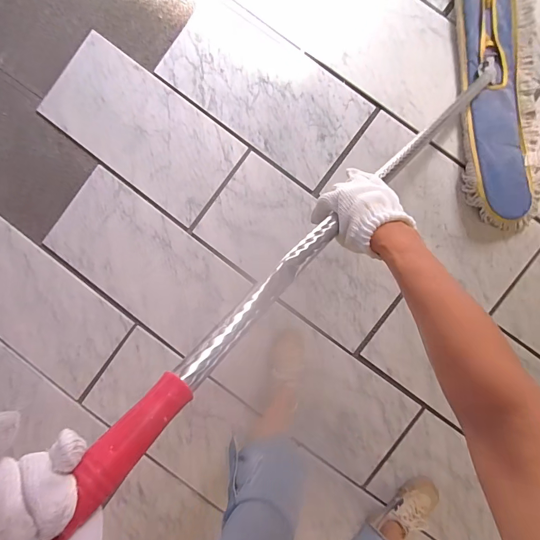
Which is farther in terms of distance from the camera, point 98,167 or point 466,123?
point 98,167

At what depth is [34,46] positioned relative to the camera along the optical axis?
107.4cm

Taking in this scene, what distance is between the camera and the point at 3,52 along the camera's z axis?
1.086 m

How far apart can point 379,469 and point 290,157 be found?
3.081ft

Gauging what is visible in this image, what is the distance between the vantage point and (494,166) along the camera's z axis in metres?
0.946

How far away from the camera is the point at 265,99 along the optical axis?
3.337 ft

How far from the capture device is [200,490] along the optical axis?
1.096 m

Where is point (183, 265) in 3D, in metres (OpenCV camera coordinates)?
(-0.264, -0.016, 1.067)

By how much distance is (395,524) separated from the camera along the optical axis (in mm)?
967

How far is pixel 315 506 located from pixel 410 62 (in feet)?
4.515

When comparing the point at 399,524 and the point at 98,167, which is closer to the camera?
the point at 399,524

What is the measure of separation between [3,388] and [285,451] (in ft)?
3.327

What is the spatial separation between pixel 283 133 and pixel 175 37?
0.462 meters

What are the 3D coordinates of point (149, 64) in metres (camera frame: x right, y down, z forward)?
(-0.369, -0.636, 1.048)

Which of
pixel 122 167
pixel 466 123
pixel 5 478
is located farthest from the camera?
pixel 122 167

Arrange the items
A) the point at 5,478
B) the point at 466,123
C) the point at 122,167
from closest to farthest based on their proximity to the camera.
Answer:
the point at 5,478
the point at 466,123
the point at 122,167

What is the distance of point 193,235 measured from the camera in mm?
1055

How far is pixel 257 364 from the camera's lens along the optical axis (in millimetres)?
1017

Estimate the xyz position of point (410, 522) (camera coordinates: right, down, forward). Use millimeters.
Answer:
(378, 673, 943)

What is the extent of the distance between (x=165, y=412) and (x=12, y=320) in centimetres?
113.4

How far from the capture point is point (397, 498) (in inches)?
38.51

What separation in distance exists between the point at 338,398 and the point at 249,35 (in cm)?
113.4

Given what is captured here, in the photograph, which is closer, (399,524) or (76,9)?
(399,524)
